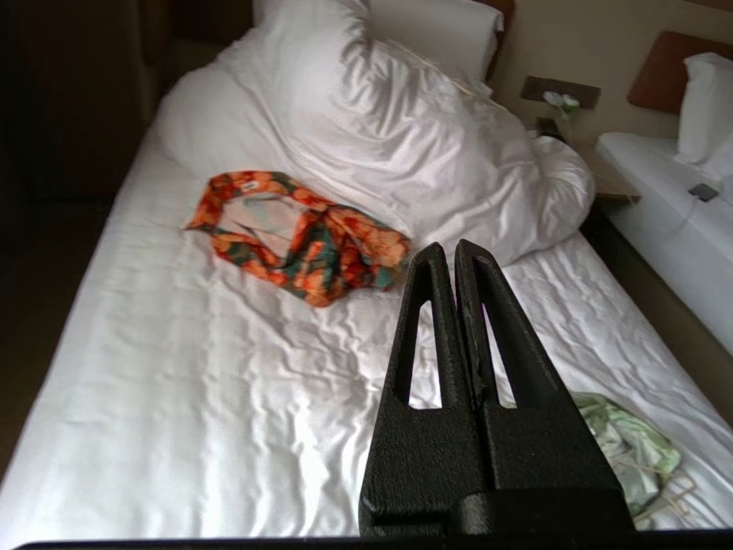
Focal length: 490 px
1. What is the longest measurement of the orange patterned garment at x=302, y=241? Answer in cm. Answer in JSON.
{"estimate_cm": 44.5}
